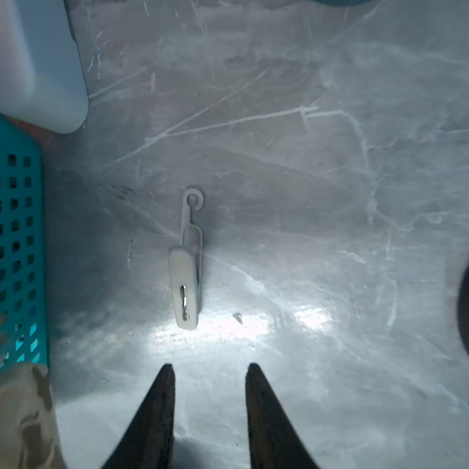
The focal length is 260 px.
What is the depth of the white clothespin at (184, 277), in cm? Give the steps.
Actual size ≈ 8.0 cm
Edge pixels: (183, 328), (187, 188)
Size in the image = √((187 − 183)² + (328 − 188)²) = 140 px
Depth = focal length × actual size / size in the image = 260 × 8.0 / 140 = 14.9 cm
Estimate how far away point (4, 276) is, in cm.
13.5
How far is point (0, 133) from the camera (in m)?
0.127
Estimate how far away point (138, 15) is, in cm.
15.0
